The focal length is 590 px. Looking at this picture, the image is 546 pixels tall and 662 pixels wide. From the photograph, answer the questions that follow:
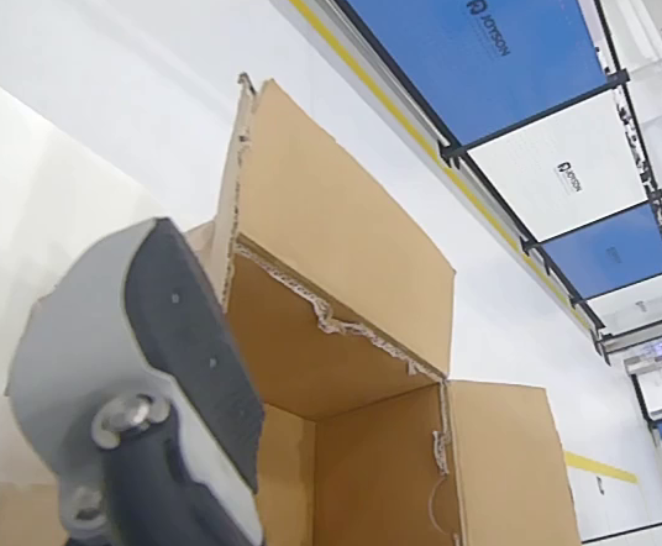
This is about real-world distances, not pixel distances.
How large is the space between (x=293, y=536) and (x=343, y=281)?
0.257 m

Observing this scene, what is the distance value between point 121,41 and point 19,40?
282 millimetres

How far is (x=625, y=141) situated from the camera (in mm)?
3197

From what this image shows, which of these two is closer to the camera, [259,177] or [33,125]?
[259,177]

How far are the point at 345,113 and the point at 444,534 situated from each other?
2136mm

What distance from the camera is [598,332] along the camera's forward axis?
5.160 metres

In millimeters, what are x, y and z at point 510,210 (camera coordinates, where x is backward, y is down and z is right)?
(-3758, -410, 1176)

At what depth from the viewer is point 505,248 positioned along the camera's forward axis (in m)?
3.777

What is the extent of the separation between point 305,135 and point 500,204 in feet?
11.388

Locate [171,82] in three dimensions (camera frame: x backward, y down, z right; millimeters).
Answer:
(-1661, -509, -419)

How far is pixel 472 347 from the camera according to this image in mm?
2795

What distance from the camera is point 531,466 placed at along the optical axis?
0.554 meters

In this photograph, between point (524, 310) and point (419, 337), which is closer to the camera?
point (419, 337)

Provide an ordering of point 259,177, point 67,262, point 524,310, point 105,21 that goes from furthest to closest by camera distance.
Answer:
point 524,310
point 105,21
point 67,262
point 259,177

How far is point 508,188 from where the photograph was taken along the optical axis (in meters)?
3.564

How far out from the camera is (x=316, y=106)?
226.5 centimetres

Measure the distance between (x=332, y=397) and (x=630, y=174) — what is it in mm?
3494

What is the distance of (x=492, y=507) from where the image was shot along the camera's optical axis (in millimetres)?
520

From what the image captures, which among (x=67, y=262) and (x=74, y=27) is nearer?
(x=67, y=262)

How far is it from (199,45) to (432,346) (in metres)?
1.530

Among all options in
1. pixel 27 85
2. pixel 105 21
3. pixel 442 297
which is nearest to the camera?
pixel 442 297

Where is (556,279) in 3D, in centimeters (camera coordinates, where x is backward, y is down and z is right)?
(-461.1, 6.6, 183.1)

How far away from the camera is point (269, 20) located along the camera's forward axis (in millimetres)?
2181
